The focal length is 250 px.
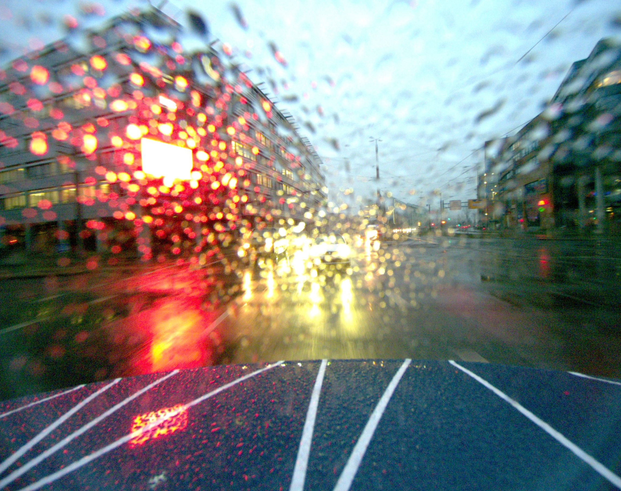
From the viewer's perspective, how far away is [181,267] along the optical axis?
44.4 feet

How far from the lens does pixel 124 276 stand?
37.6ft

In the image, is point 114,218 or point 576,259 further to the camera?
point 114,218

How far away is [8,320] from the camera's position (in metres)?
5.92

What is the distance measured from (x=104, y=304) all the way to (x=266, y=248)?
7.53 m

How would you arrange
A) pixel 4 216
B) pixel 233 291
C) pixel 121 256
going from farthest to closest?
pixel 4 216, pixel 121 256, pixel 233 291

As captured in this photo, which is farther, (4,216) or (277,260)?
(4,216)

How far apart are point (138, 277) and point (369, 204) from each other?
18.0 meters

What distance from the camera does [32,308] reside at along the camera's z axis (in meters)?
6.77

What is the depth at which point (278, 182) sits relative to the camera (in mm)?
43015

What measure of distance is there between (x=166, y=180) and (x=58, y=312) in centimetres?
2356

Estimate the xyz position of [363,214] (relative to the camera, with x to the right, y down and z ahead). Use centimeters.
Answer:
(500, -289, 2288)

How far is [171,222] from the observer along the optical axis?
105ft

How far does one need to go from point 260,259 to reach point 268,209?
26888 millimetres

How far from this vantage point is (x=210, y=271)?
39.1ft

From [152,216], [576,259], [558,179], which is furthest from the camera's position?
[558,179]

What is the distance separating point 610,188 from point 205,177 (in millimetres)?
65900

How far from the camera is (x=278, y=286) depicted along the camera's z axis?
26.1 feet

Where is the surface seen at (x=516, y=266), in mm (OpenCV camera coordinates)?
(7677, 763, 8761)

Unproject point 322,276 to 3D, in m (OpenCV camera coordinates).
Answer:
(0.45, 1.10, 8.97)

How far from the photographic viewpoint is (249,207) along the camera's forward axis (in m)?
34.9

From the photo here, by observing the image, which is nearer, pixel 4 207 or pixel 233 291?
pixel 233 291

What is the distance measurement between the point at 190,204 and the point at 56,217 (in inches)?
623
